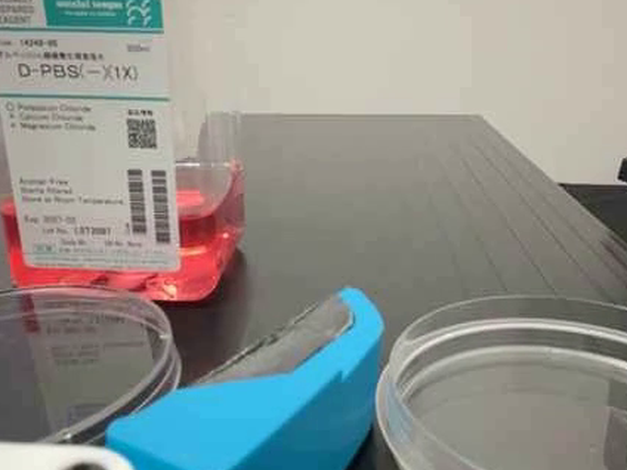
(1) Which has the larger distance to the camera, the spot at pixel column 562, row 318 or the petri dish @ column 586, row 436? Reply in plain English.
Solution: Out of the spot at pixel column 562, row 318 and the petri dish @ column 586, row 436, the one further from the camera is the spot at pixel column 562, row 318.
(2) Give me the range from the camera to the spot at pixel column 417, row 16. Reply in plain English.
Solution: The spot at pixel column 417, row 16 lies at roughly 79.1 cm from the camera.
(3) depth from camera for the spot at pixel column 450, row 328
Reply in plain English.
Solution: The picture puts the spot at pixel column 450, row 328 at a depth of 18.1 cm.
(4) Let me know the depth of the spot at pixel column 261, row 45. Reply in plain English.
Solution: Seen from the camera, the spot at pixel column 261, row 45 lies at a depth of 83.8 cm.
